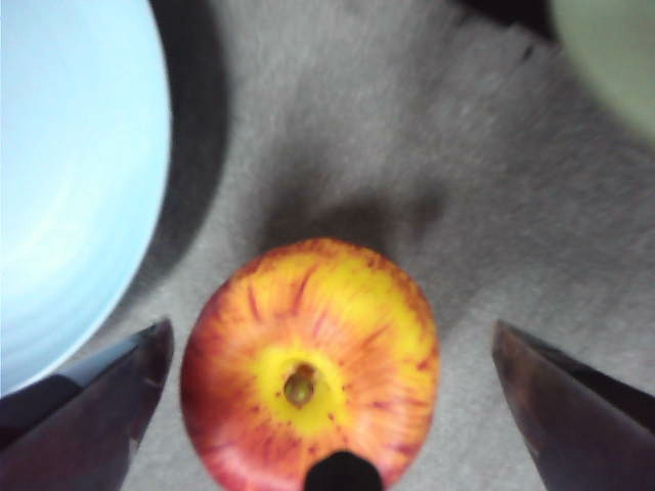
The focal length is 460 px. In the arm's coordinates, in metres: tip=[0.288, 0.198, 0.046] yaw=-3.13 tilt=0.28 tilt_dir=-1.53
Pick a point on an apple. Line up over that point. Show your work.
Apple: pixel (312, 358)
Spot straight below the gripper: (335, 333)
Error right in the image: about -0.005 m
Error up in the image: about 0.002 m
Image right, in the arm's axes = (cos(yaw), sin(yaw)) = (cos(-3.13), sin(-3.13)) = (-1.000, -0.012)
Image up, in the arm's axes = (-sin(yaw), cos(yaw)) = (0.012, -1.000)
Move = error right * image right + error up * image up = -0.005 * (-1.000, -0.012) + 0.002 * (0.012, -1.000) = (0.005, -0.002) m
Target = tip + move = (0.288, 0.198) + (0.005, -0.002) = (0.293, 0.196) m
Length of the move = sqrt(0.005^2 + (-0.002)^2) = 0.005 m
Lined up already (within 0.02 m)? 0.005 < 0.02, so yes
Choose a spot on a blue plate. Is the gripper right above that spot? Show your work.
Blue plate: pixel (62, 174)
Spot straight below the gripper: (335, 333)
Error right in the image: about -0.093 m
Error up in the image: about 0.047 m
Image right, in the arm's axes = (cos(yaw), sin(yaw)) = (cos(-3.13), sin(-3.13)) = (-1.000, -0.012)
Image up, in the arm's axes = (-sin(yaw), cos(yaw)) = (0.012, -1.000)
Move = error right * image right + error up * image up = -0.093 * (-1.000, -0.012) + 0.047 * (0.012, -1.000) = (0.094, -0.046) m
Target = tip + move = (0.288, 0.198) + (0.094, -0.046) = (0.382, 0.152) m
Length of the move = sqrt(0.094^2 + (-0.046)^2) = 0.105 m
Lined up (within 0.02 m)? 0.105 >= 0.02, so no
